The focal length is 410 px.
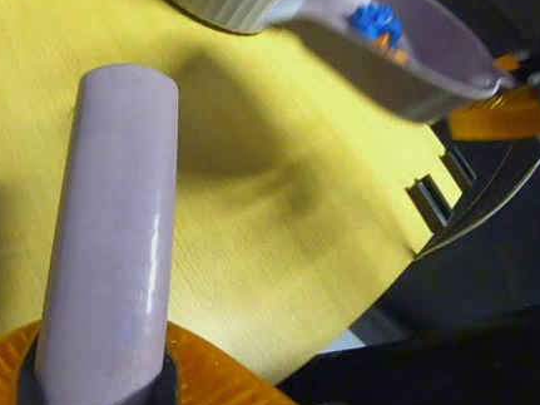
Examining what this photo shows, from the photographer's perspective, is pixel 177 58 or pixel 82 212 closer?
pixel 82 212

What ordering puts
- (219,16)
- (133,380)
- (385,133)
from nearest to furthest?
1. (133,380)
2. (219,16)
3. (385,133)

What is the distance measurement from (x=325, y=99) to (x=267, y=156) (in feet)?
0.519

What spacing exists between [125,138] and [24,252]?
0.132 metres

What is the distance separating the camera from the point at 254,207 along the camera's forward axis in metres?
0.318

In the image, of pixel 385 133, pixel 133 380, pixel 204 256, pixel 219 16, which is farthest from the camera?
pixel 385 133

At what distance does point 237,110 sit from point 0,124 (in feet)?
0.686

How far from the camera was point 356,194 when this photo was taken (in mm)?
415

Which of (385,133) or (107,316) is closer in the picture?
(107,316)

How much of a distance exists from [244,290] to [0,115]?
0.718 ft

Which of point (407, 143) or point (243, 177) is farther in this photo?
point (407, 143)

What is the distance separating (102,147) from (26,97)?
178 mm

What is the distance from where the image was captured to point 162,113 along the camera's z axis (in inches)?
5.03

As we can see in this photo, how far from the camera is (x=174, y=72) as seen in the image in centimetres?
33.3

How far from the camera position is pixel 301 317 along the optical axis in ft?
0.994

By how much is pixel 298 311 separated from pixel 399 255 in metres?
0.171

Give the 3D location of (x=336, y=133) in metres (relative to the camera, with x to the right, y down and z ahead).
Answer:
(0.078, -0.082, 0.446)

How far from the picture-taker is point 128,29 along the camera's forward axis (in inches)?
12.79

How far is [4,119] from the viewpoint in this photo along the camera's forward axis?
0.214 meters

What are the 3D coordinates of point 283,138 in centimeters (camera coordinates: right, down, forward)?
(1.5, -6.7, 38.1)

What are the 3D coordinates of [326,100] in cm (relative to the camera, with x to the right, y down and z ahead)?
(7.3, -13.0, 46.5)

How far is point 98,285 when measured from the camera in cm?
10.0

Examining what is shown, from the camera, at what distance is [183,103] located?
322mm
